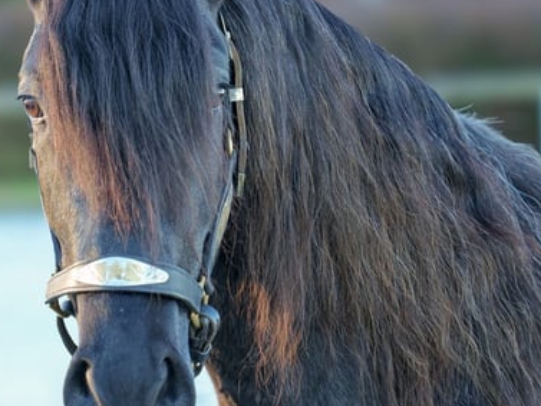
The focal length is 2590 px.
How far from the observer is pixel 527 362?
4.40m

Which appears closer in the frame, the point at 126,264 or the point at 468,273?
the point at 126,264

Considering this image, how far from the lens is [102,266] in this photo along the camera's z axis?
11.4 feet

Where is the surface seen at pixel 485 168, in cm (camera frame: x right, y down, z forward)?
(38, -6, 457)

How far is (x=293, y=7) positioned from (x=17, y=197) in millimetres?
28107

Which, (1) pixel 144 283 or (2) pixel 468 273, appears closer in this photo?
(1) pixel 144 283

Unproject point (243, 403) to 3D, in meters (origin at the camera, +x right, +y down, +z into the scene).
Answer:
(-0.04, 0.33, 4.24)

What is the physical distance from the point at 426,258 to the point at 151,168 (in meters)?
0.92

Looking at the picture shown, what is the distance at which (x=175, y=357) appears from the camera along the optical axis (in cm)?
347

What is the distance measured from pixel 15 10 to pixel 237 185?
3413 cm

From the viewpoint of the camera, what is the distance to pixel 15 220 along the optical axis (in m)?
28.6

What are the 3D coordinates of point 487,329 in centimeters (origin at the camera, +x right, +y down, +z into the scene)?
(37, 22, 441)

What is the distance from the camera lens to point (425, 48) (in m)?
34.8

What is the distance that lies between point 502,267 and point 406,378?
1.15 ft

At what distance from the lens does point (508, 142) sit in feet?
16.0

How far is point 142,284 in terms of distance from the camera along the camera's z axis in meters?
3.46

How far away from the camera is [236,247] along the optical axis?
4103 millimetres

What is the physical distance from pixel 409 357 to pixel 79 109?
909 millimetres

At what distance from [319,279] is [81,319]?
2.46 feet

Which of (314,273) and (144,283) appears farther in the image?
(314,273)

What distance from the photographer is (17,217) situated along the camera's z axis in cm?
2911
